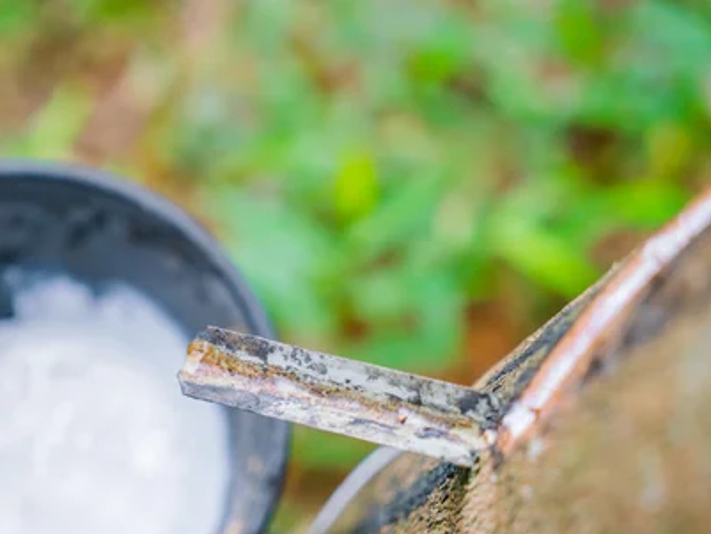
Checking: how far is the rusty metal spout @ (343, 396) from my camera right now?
9 inches, roughly.
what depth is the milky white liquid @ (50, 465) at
Its depth is about 15 inches.
